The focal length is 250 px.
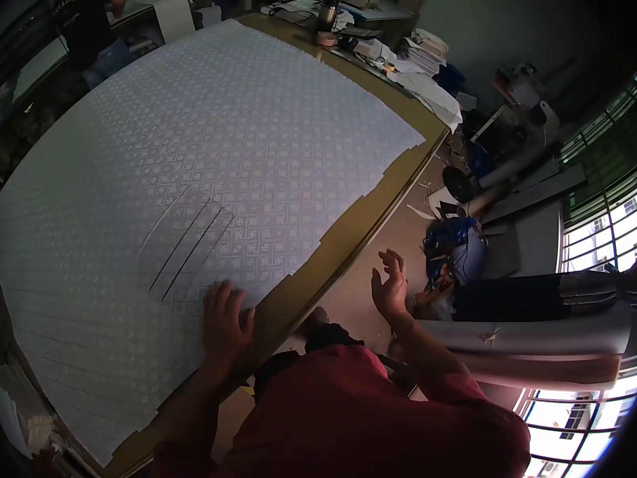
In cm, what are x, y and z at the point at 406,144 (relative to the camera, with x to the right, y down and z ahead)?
(29.8, -30.9, 73.2)

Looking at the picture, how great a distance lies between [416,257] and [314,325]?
2.950 feet

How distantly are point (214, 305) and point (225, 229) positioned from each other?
0.175 meters

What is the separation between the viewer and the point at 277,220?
556mm

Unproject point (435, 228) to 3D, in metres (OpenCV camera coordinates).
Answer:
(0.924, -0.076, 1.767)

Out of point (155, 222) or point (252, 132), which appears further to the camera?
point (252, 132)

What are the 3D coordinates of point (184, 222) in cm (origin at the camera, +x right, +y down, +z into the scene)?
(-30.7, -3.7, 50.2)

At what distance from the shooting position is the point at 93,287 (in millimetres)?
394

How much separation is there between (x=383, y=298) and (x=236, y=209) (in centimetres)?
38.0

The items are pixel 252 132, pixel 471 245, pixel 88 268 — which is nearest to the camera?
pixel 88 268

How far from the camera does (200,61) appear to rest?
0.671m

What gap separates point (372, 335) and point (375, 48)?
159.7 centimetres

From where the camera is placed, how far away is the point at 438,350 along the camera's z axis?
37.0 cm

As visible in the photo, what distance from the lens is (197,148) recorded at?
564 millimetres

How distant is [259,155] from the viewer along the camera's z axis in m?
0.596

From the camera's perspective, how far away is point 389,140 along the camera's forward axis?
72.0 centimetres

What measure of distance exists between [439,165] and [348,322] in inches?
68.61

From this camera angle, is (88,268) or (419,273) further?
(419,273)

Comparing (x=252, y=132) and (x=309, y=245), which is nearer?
(x=309, y=245)

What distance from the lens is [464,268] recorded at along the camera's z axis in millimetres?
1456

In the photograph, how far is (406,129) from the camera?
30.12 inches

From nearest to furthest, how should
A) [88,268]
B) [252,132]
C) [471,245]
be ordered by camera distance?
[88,268] → [252,132] → [471,245]

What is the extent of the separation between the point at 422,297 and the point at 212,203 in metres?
1.542
